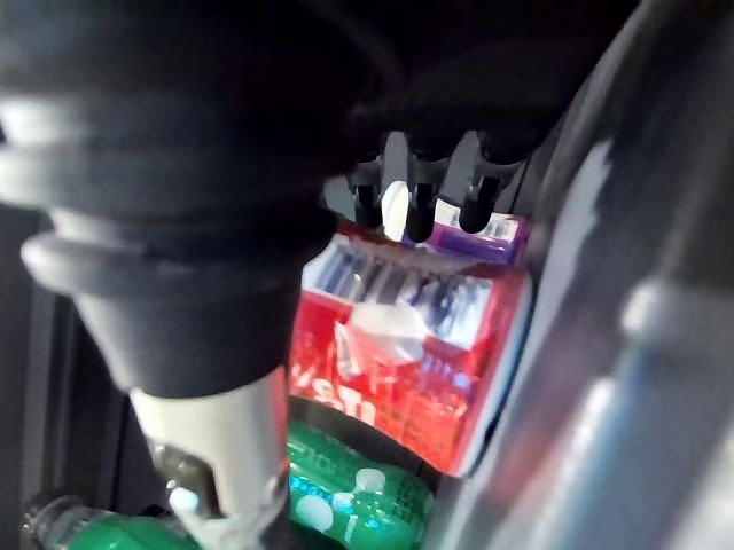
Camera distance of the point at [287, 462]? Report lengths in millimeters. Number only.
82

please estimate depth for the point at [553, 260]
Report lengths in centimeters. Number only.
10.0

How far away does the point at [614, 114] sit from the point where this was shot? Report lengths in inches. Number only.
3.5

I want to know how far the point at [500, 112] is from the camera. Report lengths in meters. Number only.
0.077

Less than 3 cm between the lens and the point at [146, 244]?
No.

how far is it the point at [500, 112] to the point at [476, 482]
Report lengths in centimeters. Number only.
10.5

